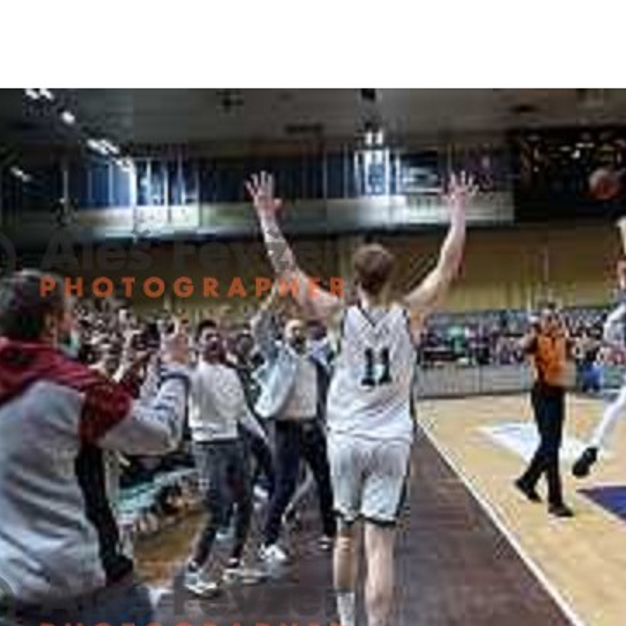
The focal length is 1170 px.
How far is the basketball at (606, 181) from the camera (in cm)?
542.2
